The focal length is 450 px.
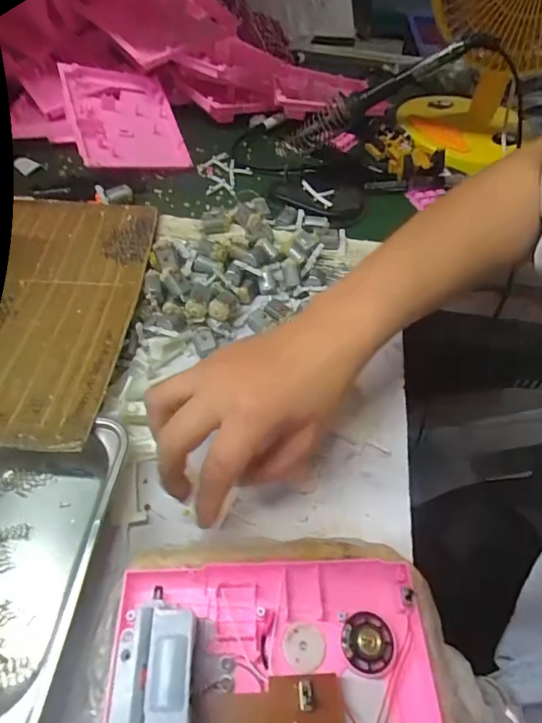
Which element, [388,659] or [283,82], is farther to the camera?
[283,82]

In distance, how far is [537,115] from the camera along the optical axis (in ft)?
2.212

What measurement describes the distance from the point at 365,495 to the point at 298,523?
0.054 metres

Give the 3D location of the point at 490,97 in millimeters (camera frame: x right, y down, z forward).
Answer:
(316, -380, 642)

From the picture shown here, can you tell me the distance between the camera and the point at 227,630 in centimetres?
24.5

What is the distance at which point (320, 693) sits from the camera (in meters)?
0.225

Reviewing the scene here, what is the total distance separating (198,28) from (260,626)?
28.20 inches

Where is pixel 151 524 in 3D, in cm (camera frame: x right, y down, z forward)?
(-8.2, 11.2, 30.7)

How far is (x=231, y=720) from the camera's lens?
0.217 meters

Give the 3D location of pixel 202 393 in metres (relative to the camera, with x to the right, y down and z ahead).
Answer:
(-0.039, 0.018, 0.254)

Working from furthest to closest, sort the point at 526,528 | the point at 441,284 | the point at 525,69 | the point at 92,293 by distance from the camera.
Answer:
the point at 525,69 > the point at 92,293 > the point at 526,528 > the point at 441,284

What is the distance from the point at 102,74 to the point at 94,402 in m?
0.483

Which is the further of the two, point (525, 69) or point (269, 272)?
point (525, 69)

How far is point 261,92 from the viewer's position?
630 millimetres

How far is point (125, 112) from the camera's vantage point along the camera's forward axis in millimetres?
565

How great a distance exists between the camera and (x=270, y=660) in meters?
0.240

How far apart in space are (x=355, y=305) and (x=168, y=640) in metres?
0.203

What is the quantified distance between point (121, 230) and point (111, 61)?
0.372m

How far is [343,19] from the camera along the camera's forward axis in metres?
0.894

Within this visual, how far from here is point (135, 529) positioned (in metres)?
0.303

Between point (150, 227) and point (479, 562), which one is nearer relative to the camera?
point (479, 562)

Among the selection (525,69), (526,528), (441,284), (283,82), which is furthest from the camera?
(283,82)

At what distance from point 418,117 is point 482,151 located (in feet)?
0.372
